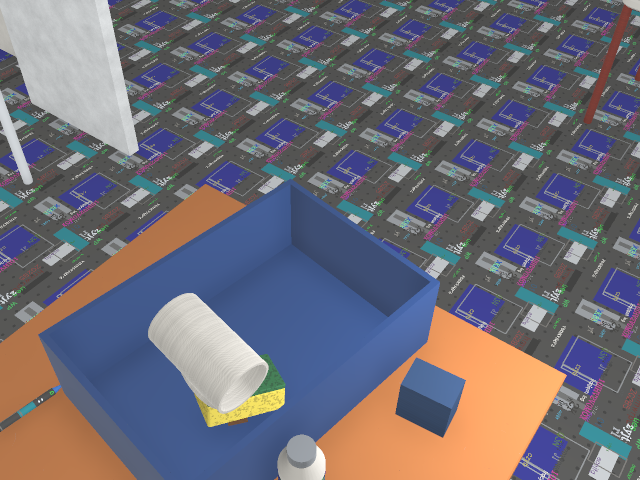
Measured point to point, the bottle @ (301, 460) and the mug @ (207, 353) are 14 centimeters apart.
In this image, the depth of the mug @ (207, 353) is roughly 69 centimeters.
The photo places the block @ (429, 397) at a depth of 78 centimeters.
